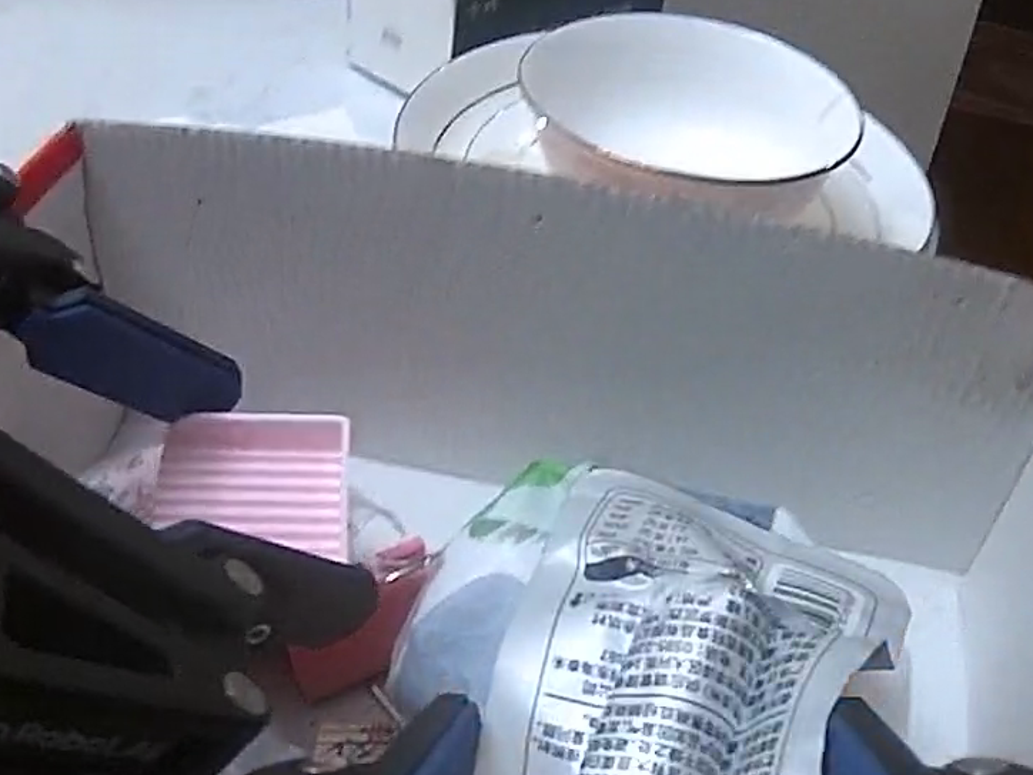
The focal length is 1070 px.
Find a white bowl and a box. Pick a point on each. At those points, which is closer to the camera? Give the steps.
White bowl: pixel (642, 99), depth: about 36.9 cm
Box: pixel (943, 420), depth: about 28.1 cm
Comparison: 28.1 < 36.9
Answer: box
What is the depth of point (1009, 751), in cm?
25.1
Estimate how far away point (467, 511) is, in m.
0.311
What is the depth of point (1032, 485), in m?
0.276
